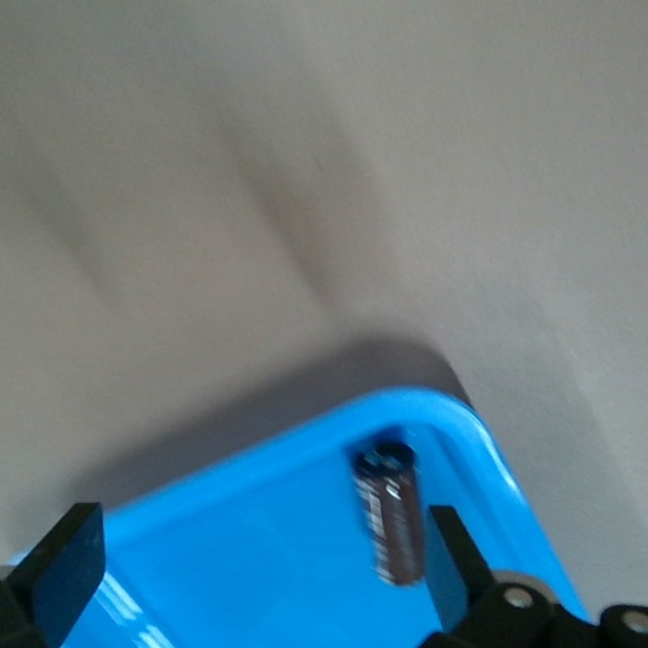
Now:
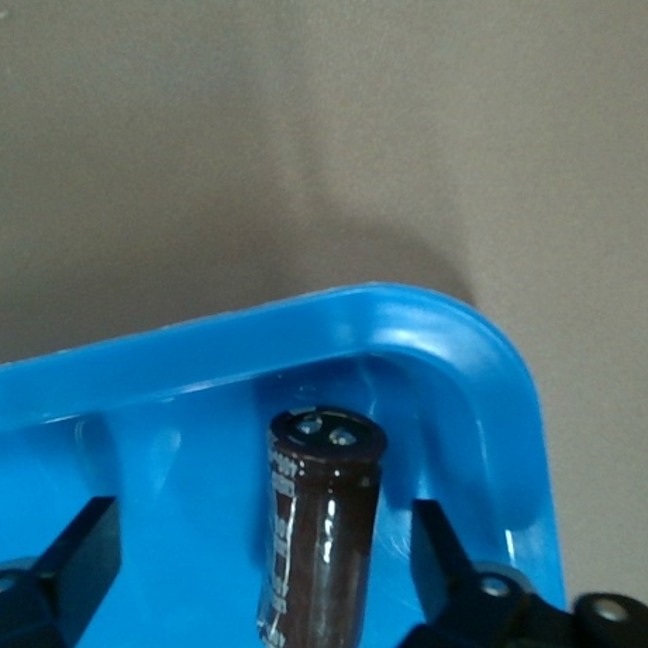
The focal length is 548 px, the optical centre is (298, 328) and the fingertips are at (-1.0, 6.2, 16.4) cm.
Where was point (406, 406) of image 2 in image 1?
[425, 432]
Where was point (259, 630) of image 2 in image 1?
[376, 572]
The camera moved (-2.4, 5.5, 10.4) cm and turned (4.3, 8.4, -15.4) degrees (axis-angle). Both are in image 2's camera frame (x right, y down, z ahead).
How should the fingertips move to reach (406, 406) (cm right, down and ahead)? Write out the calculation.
Same point in image 1: (425, 432)
Lens distortion: small
Without the rotation = (425, 432) rotated by (-4.3, -8.4, 15.4) degrees = (308, 492)
Parallax in x = 308 - 406 = -98 px
Pixels from centre = 308 - 298 = 10 px
Depth = (focal length · move right - pixels from centre · move ahead) / parallax = (548 · (-2.4) - 10 · 10.4) / (-98) = (-1315.2 - 104) / (-98) = -1419.2 / (-98) = 14.5 cm
Right of the camera = (x - centre x) · depth / focal length = (406 - 298) · 14.5 / 548 = 2.9 cm
Down from the camera = (y - centre y) · depth / focal length = (406 - 328) · 14.5 / 548 = 2.1 cm
From the fingertips = (right, down, depth) - fingertips = (2.9, 2.1, 14.5) - (-1.0, 6.2, 16.4) = (3.9, -4.1, -1.9) cm
If I closed now, would that point be between the fingertips? no
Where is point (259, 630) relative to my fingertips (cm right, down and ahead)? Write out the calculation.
Same point in image 1: (376, 572)
Lens distortion: small
Without the rotation = (376, 572) rotated by (-4.3, -8.4, 15.4) degrees = (222, 624)
Parallax in x = 222 - 259 = -37 px
Pixels from centre = 222 - 298 = -76 px
Depth = (focal length · move right - pixels from centre · move ahead) / parallax = (548 · (-2.4) - (-76) · 10.4) / (-37) = (-1315.2 - (-790.4)) / (-37) = -524.8 / (-37) = 14.2 cm
Right of the camera = (x - centre x) · depth / focal length = (259 - 298) · 14.2 / 548 = -1.0 cm
Down from the camera = (y - centre y) · depth / focal length = (630 - 328) · 14.2 / 548 = 7.8 cm
From the fingertips = (right, down, depth) - fingertips = (-1.0, 7.8, 14.2) - (-1.0, 6.2, 16.4) = (0.0, 1.6, -2.2) cm
If I closed now, would that point be between the fingertips? maybe
